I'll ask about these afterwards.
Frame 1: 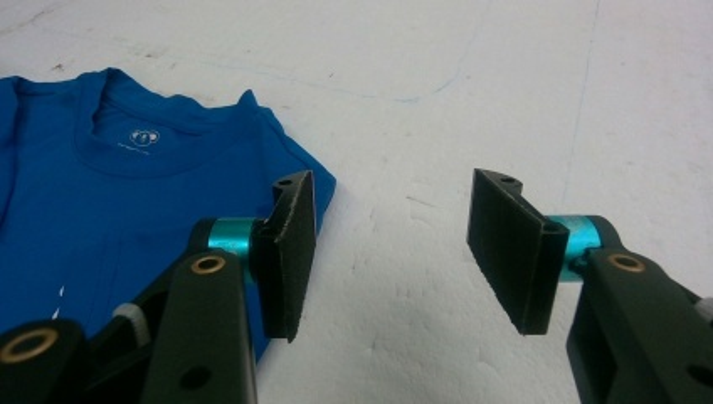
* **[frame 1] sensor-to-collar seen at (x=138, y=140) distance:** 21.0 cm
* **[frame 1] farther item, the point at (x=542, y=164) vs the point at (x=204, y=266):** the point at (x=542, y=164)
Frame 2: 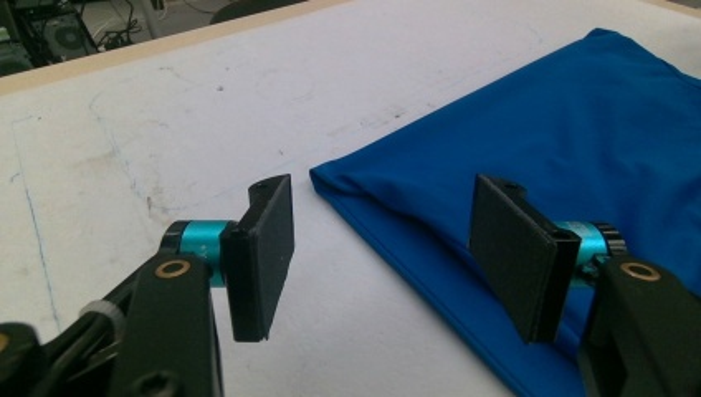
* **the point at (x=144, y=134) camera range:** 25.8 cm
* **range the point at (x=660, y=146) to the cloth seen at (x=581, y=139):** 5.7 cm
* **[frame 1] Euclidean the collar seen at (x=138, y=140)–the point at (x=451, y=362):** 20.2 cm
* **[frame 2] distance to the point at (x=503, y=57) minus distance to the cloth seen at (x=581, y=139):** 10.3 cm
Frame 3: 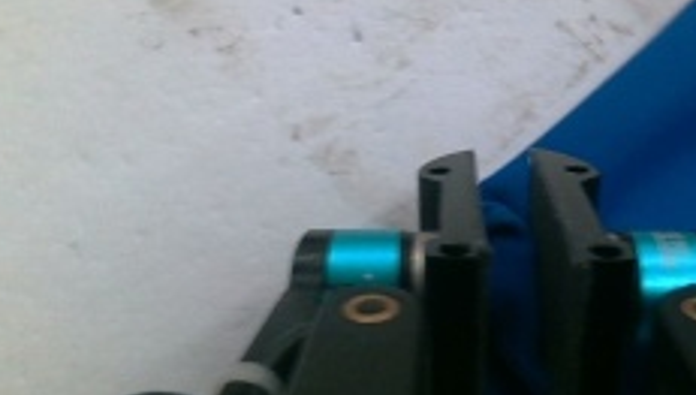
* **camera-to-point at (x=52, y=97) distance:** 13.0 cm
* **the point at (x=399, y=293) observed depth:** 7.6 cm
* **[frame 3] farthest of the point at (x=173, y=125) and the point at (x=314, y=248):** the point at (x=173, y=125)
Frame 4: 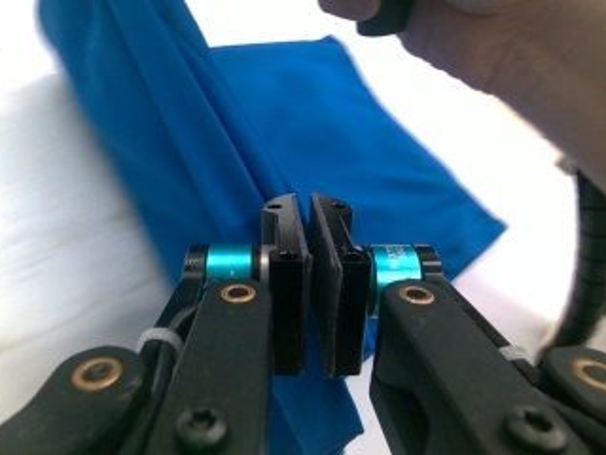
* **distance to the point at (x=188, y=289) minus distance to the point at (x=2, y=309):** -5.2 cm
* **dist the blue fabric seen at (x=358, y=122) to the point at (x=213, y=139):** 19.3 cm
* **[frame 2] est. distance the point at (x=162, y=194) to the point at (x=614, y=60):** 39.8 cm
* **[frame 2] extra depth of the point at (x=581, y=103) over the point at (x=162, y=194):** 6.7 cm
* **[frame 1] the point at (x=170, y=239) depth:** 16.5 cm
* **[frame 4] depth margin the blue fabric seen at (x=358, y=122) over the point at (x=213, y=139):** 17.4 cm
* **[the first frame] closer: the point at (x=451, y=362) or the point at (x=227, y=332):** the point at (x=227, y=332)
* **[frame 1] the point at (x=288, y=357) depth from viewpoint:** 13.5 cm
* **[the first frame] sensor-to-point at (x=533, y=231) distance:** 7.9 cm
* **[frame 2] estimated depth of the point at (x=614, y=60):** 33.0 cm
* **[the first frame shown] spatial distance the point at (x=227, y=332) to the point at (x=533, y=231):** 6.4 cm
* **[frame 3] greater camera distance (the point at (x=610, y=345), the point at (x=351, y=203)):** the point at (x=351, y=203)
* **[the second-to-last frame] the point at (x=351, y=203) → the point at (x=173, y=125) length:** 3.7 cm
